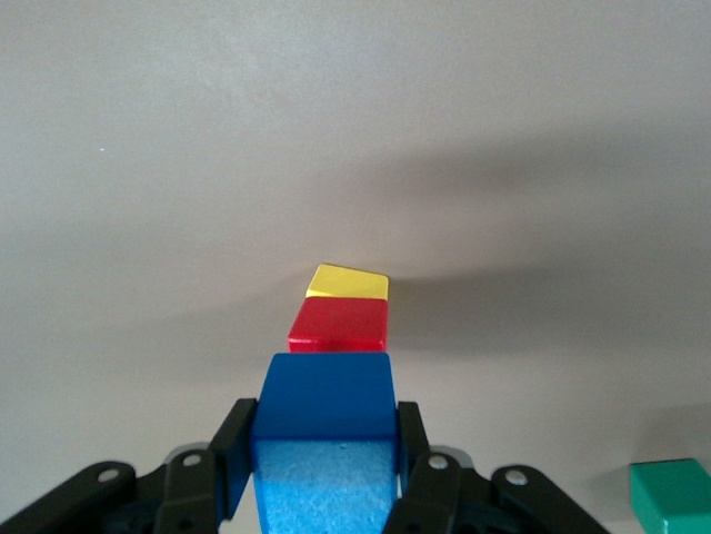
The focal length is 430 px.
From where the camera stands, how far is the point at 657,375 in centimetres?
31.1

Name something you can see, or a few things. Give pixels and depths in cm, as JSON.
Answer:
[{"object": "blue block", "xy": [327, 439], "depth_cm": 13.4}, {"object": "red block", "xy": [339, 325], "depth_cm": 22.3}, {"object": "green cube", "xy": [671, 501], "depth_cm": 30.8}, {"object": "yellow block", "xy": [348, 283], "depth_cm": 27.2}]

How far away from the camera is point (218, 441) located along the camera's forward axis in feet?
0.417

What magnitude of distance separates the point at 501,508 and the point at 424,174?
0.681 feet

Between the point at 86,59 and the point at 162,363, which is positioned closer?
the point at 86,59

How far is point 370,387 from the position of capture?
157mm

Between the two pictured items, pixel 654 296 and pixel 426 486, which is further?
pixel 654 296

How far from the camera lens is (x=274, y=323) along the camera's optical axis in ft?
1.049

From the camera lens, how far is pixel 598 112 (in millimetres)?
252

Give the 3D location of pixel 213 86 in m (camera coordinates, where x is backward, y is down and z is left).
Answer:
(-0.263, -0.112, 0.089)

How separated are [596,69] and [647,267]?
0.132 meters

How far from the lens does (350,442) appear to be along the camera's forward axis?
13.4cm

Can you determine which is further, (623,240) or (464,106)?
(623,240)

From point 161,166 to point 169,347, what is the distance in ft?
0.464

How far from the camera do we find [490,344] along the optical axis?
31.3 cm

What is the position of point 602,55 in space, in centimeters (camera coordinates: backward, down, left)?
(-24.1, -12.1, -13.8)

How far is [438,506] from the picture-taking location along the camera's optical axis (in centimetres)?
9.3

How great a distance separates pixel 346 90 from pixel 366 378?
17.8 centimetres
